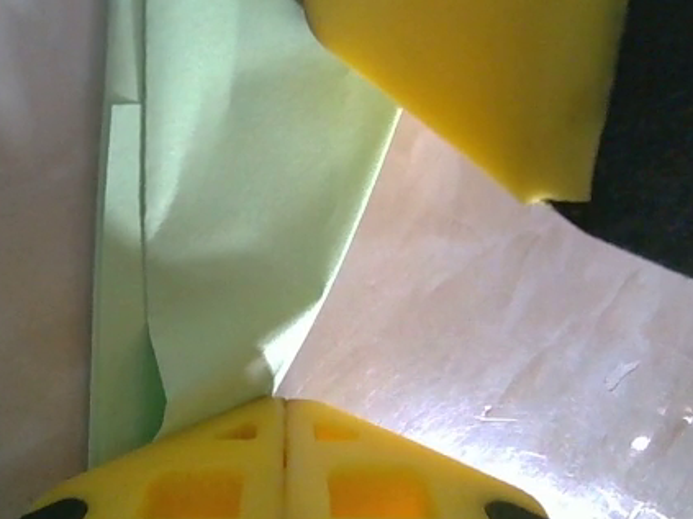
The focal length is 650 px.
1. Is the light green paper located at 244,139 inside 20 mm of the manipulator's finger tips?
no
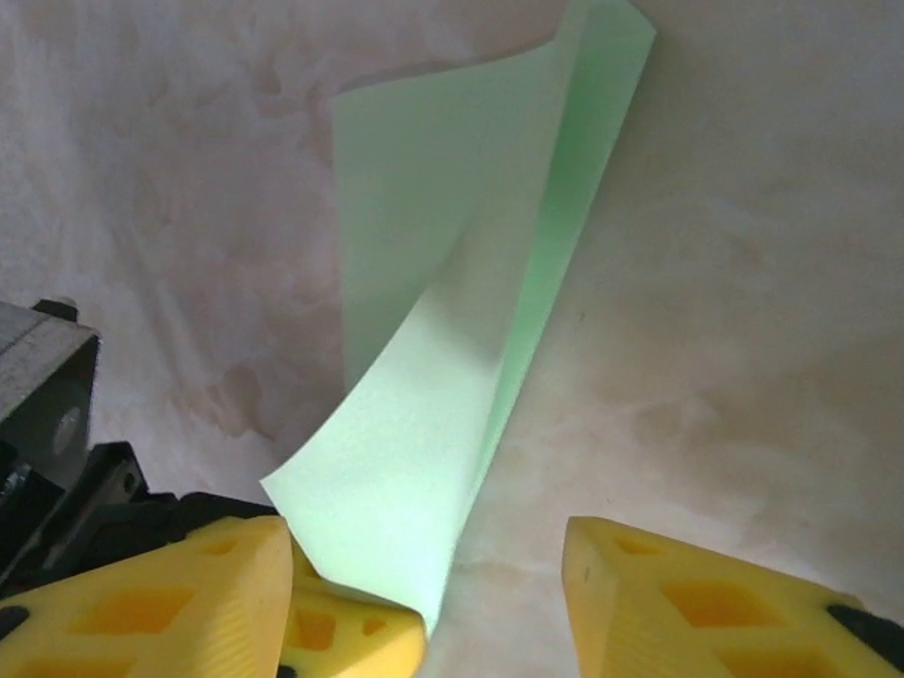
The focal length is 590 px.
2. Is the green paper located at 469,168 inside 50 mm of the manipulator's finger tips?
no
